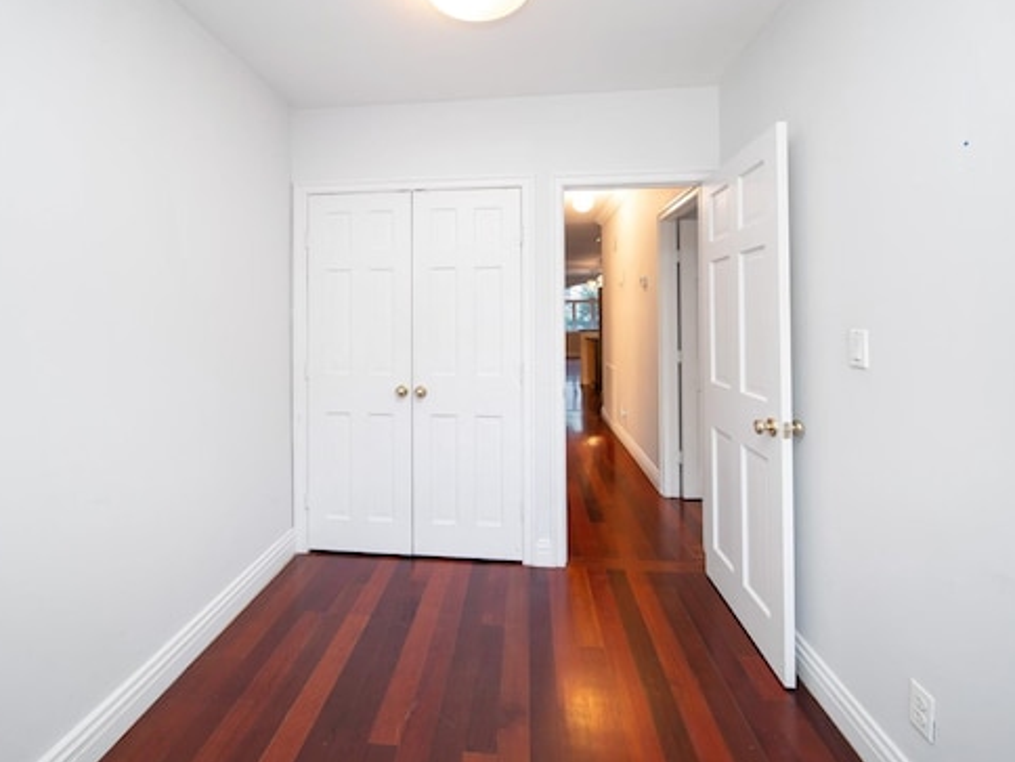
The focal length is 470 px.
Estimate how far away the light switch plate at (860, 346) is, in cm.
144.5
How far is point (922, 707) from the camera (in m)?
1.23
